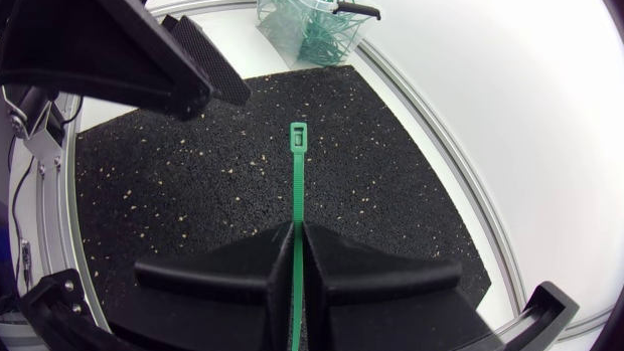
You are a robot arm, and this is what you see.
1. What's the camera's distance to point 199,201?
approximately 25.8 cm
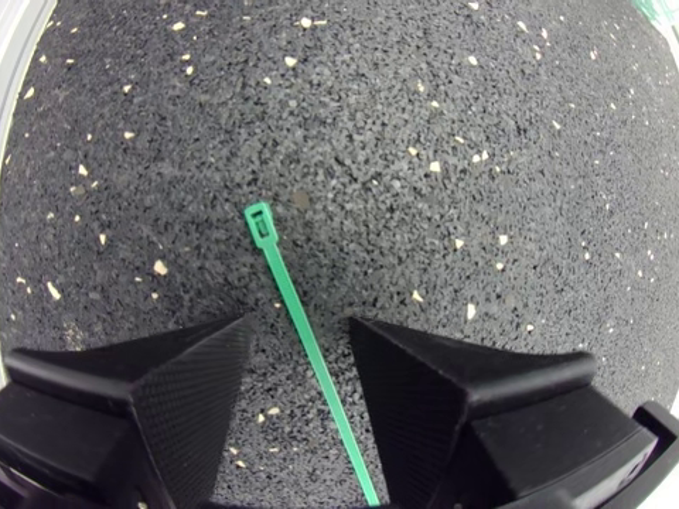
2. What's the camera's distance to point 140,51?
approximately 10.0 cm
